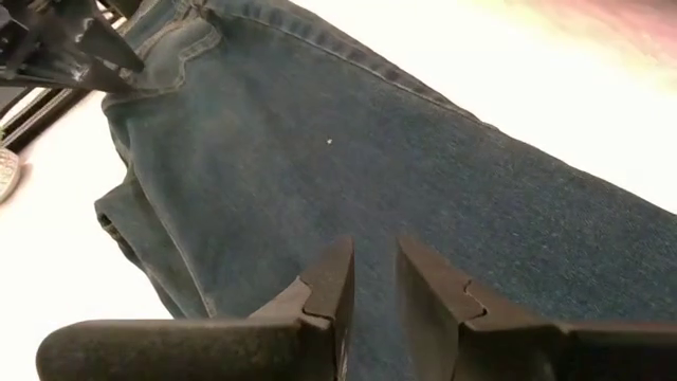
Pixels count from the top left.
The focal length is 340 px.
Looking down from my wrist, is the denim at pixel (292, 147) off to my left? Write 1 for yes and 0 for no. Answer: 1
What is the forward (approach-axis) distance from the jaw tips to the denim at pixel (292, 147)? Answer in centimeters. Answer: The denim at pixel (292, 147) is 16.1 cm ahead.
